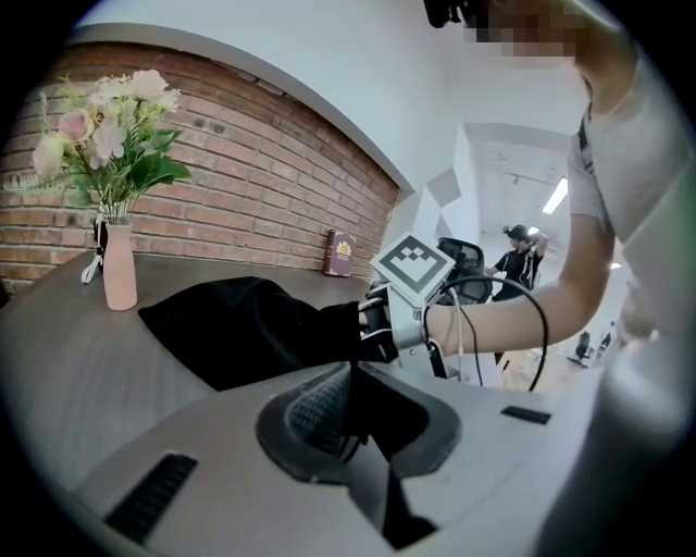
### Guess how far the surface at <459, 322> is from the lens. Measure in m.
Its depth is about 0.153 meters.

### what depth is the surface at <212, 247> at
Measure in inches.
18.6 inches, roughly.

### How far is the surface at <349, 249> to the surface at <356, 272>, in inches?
roughly 9.4 inches

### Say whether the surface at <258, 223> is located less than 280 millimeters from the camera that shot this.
No

